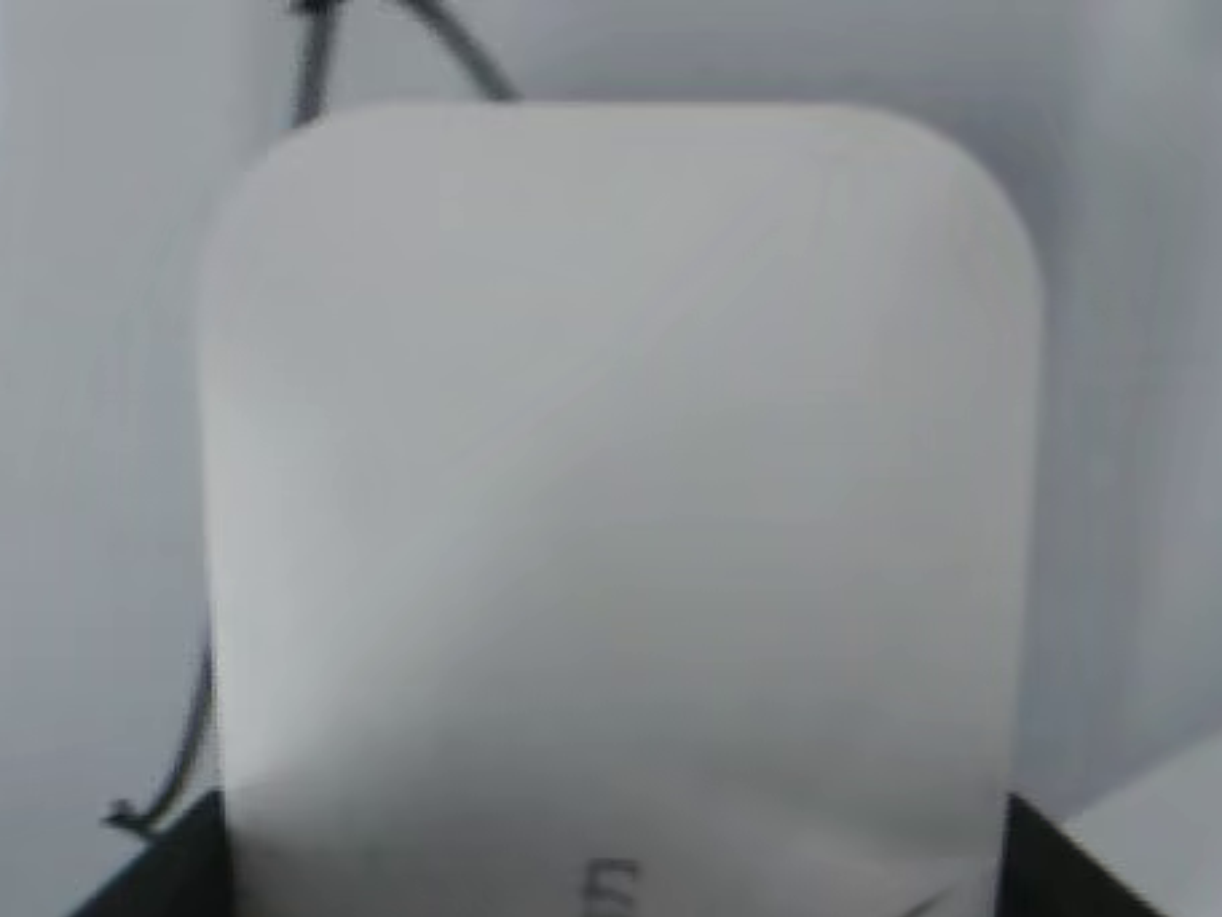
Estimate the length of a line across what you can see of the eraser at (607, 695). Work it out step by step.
Physical size ~ 6.4 cm
Edges: (218, 695), (1016, 695)
Apparent size = 1016 - 218 = 798 px
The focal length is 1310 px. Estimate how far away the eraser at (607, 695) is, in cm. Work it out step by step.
Distance from the camera = focal length * physical size / apparent size = 1310 * 6.4 / 798 = 10.5 cm
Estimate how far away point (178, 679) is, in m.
0.15
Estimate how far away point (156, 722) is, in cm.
15.6
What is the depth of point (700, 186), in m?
0.10
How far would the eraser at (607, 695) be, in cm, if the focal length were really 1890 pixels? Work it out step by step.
Distance from the camera = focal length * physical size / apparent size = 1890 * 6.4 / 798 = 15.2 cm
